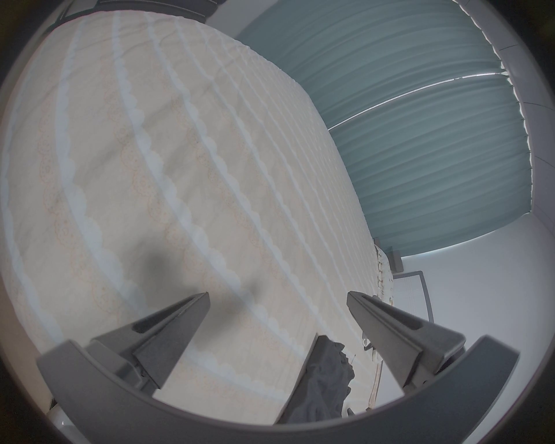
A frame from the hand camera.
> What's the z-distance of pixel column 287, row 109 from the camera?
Roughly 16.6 inches.
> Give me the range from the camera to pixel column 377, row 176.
Roughly 50.5 inches.
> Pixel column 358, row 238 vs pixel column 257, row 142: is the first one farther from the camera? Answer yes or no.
Yes.
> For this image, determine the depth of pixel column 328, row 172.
Roughly 22.1 inches.
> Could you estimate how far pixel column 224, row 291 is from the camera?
Roughly 5.5 inches.
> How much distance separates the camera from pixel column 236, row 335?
Roughly 5.2 inches.
